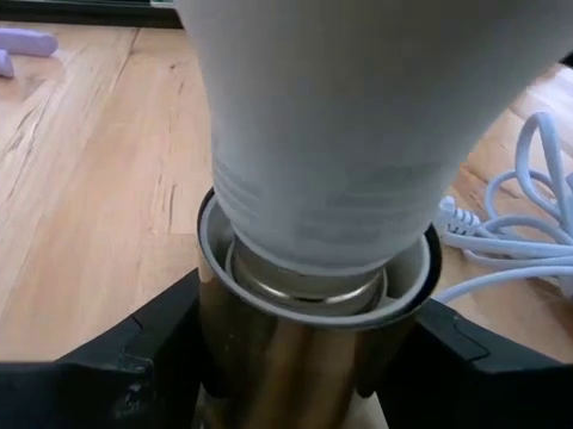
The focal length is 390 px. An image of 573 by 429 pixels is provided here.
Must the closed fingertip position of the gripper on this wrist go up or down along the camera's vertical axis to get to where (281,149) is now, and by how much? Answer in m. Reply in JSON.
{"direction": "up", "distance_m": 0.028}

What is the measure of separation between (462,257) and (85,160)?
0.20 m

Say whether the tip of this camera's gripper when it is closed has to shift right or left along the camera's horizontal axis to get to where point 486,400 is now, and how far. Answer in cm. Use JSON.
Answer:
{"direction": "right", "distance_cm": 2.8}

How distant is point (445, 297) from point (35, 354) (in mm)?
147

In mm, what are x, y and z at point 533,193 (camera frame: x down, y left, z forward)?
(-9, -108, 179)

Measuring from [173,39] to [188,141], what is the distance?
199mm

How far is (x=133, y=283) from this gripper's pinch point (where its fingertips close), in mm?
73

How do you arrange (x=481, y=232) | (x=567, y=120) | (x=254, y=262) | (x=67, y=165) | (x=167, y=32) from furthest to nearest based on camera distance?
(x=167, y=32) → (x=567, y=120) → (x=67, y=165) → (x=481, y=232) → (x=254, y=262)

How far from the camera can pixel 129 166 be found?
20.8 cm

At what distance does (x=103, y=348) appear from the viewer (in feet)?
0.19

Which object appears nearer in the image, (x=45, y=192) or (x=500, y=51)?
(x=500, y=51)

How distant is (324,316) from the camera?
6.4 centimetres

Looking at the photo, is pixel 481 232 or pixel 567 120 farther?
pixel 567 120

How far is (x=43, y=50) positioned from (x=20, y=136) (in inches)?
5.46

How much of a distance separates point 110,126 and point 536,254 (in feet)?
0.76

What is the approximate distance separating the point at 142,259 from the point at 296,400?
0.346 ft

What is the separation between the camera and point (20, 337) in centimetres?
12.4

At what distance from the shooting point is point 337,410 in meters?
0.08

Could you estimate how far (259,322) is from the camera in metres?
0.07

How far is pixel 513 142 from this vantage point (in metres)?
0.28

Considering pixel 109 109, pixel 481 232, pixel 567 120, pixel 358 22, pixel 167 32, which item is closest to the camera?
pixel 358 22

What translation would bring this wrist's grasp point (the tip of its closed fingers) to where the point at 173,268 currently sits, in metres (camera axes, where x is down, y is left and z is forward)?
(0.003, 0.047, 0.047)

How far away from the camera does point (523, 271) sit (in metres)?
0.14

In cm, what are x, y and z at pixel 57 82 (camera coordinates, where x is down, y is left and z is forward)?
(-10.0, 17.2, 27.7)

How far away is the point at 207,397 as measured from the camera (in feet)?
0.30

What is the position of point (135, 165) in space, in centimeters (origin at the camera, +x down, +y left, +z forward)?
(-2.8, 8.4, 20.9)

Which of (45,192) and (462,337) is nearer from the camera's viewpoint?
(462,337)
